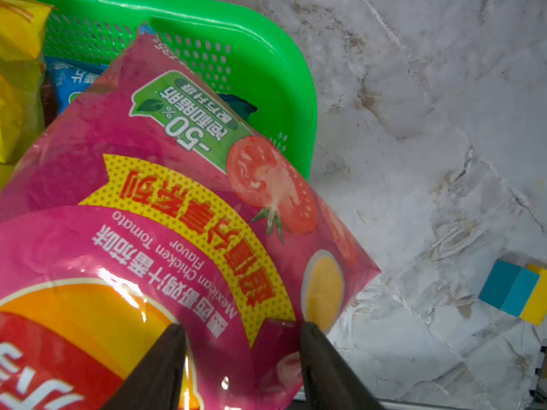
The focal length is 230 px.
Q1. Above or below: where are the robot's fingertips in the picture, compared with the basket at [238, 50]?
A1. below

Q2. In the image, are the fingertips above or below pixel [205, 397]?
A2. above

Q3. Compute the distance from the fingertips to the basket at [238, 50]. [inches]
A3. 6.7 in

